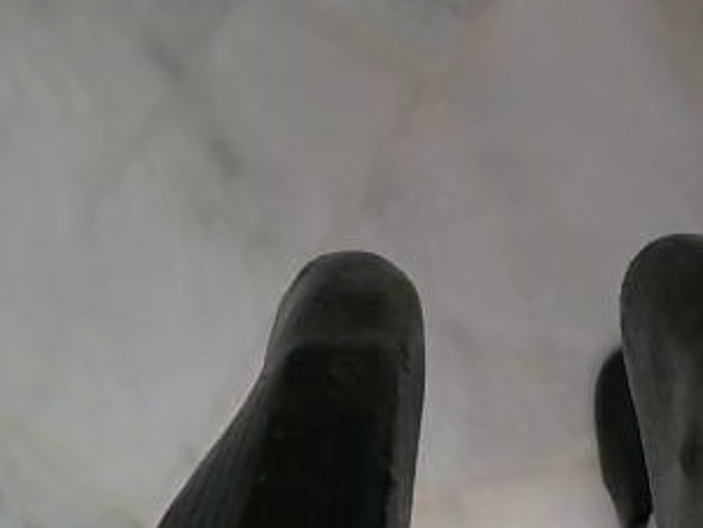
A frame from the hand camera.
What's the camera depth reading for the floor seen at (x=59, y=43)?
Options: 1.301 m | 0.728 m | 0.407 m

0.728 m

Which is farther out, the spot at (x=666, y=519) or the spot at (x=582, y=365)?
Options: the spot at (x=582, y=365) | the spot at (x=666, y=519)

the spot at (x=582, y=365)

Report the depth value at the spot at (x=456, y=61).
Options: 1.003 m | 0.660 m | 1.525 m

0.660 m

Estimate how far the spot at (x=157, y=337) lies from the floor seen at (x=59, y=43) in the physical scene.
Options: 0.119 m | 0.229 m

0.229 m

